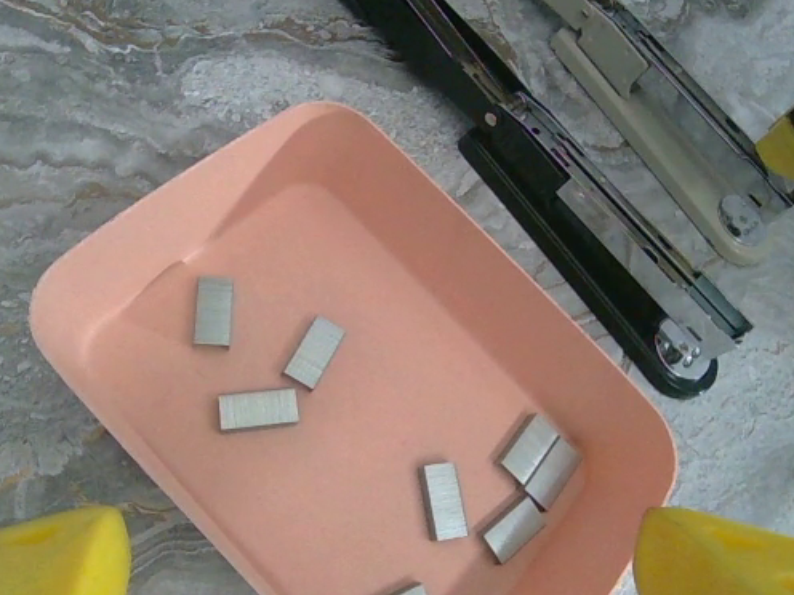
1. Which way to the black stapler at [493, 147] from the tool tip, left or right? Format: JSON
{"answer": "right"}
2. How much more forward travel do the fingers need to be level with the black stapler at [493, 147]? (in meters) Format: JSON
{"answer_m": 0.212}
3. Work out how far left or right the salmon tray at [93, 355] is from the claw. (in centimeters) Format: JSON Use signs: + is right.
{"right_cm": -9.6}
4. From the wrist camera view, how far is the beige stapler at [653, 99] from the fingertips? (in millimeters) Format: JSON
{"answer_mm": 290}
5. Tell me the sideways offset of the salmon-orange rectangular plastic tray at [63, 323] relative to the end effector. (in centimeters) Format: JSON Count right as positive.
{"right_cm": -9.7}
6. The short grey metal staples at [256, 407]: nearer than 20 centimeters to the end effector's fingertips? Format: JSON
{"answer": true}
